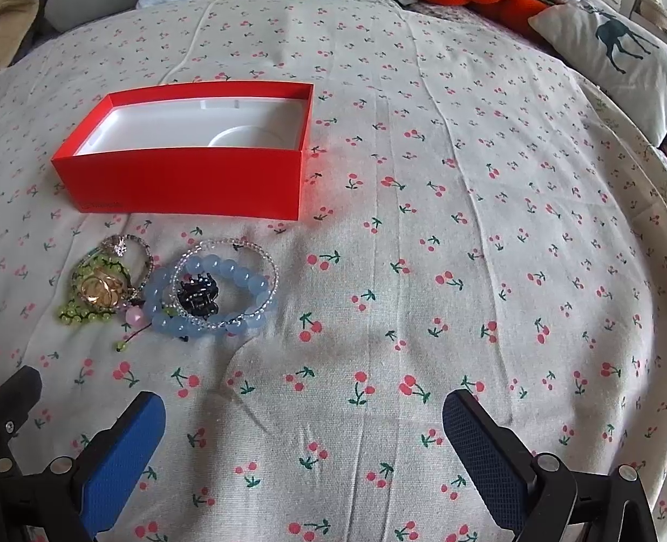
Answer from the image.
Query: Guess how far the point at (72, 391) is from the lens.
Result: 0.133 m
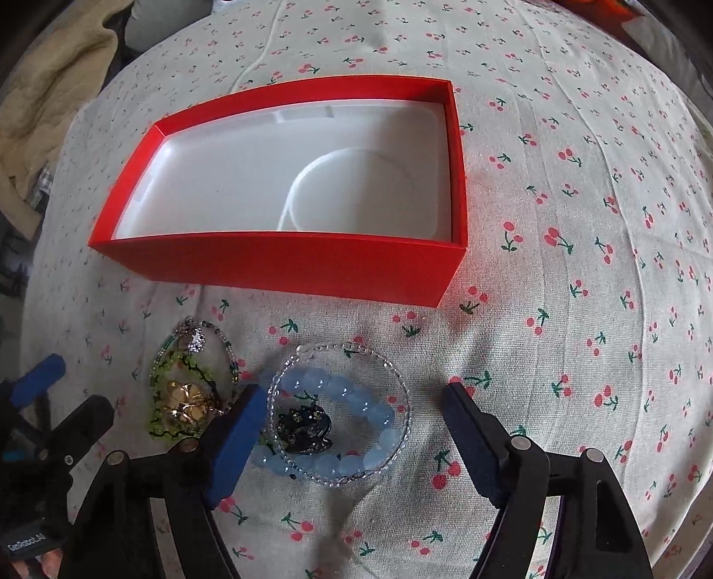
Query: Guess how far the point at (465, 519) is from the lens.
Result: 0.084 m
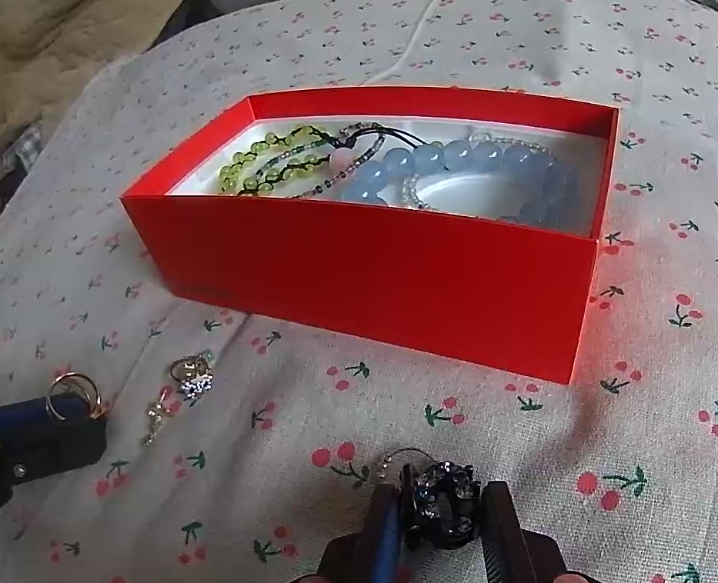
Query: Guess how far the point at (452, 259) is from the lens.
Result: 0.122 m
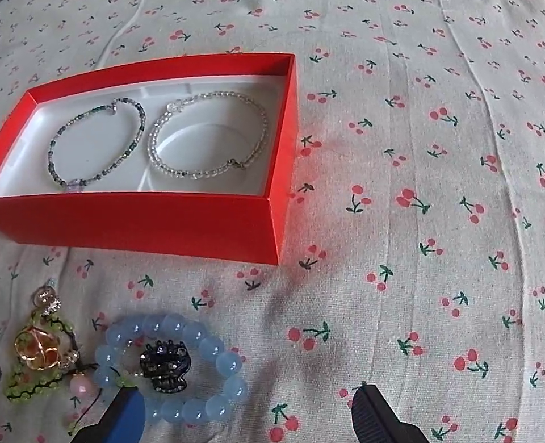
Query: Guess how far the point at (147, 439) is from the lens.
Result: 0.130 m
